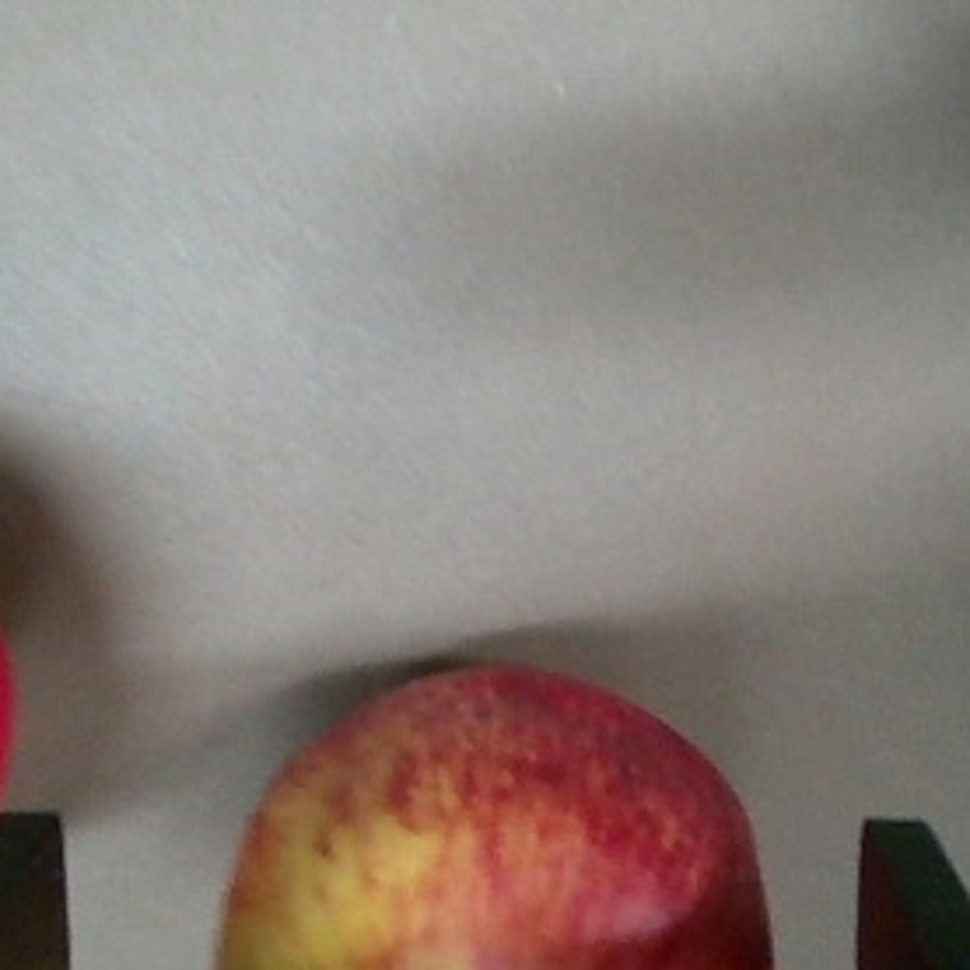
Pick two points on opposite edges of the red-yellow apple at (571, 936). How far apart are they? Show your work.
Real size ≈ 5.9 cm
Endpoints: (222, 936), (768, 936)
Size in the image = 768 - 222 = 546 px
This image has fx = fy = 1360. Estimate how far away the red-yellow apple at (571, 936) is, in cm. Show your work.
Depth = focal length × real size / size in the image = 1360 × 5.9 / 546 = 14.7 cm
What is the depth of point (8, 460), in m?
0.199
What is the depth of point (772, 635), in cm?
19.5
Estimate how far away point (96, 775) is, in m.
0.204
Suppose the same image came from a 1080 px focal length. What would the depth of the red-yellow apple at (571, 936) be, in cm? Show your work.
Depth = focal length × real size / size in the image = 1080 × 5.9 / 546 = 11.7 cm
